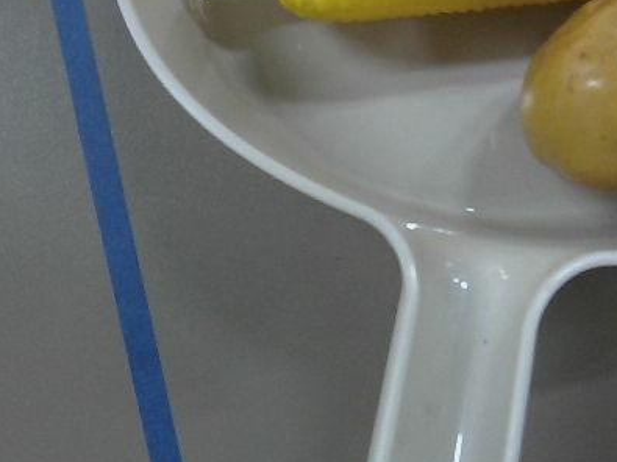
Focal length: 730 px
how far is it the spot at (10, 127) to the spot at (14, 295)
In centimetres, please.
Straight line: 5.4 cm.

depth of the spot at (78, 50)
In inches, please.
Looks like 9.4 in.

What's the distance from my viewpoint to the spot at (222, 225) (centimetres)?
23.1 cm or so.

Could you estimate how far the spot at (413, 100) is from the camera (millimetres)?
222 mm, roughly.

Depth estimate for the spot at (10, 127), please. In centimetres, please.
Roughly 24.1 cm from the viewpoint.

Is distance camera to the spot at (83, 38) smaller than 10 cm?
no

